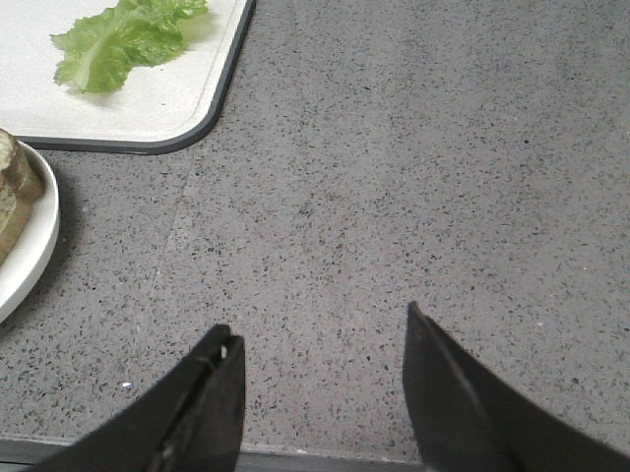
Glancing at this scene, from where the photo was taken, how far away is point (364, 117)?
1.202ft

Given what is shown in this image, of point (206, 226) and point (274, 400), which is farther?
point (206, 226)

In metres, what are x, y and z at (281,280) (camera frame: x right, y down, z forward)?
(-0.018, 0.033, 0.285)

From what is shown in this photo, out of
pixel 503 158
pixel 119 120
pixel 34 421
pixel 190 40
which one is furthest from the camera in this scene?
pixel 190 40

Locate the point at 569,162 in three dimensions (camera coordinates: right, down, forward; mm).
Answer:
(174, -42, 331)

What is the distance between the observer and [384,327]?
0.872ft

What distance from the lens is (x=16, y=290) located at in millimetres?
266

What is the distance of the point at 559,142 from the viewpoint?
1.124 ft

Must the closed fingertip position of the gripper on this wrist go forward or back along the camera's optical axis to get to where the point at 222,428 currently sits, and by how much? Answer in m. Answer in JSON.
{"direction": "back", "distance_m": 0.030}

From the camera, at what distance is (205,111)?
366mm

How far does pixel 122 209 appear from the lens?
323 mm

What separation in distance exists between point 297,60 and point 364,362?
0.266 metres

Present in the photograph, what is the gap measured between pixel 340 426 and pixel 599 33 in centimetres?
39.2

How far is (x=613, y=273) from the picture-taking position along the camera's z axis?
0.280m

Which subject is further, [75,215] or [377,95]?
[377,95]

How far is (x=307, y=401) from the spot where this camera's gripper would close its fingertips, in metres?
0.140

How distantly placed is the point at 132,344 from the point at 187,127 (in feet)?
0.541

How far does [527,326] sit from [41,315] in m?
0.271

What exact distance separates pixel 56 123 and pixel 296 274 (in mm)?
227

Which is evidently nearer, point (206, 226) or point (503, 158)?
point (206, 226)

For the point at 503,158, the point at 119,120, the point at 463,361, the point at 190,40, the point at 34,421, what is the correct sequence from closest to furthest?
the point at 463,361 → the point at 34,421 → the point at 503,158 → the point at 119,120 → the point at 190,40

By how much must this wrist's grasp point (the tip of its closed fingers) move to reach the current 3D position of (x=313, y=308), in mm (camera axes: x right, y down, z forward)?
(-2, 15, 158)

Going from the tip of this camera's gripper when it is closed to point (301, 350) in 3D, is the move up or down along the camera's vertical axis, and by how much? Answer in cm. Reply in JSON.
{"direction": "down", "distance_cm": 3.6}

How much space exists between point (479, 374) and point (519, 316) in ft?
0.662

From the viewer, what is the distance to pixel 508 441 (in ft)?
0.215

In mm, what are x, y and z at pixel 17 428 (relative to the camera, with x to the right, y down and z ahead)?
(-146, 101, 242)

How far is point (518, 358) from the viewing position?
253mm
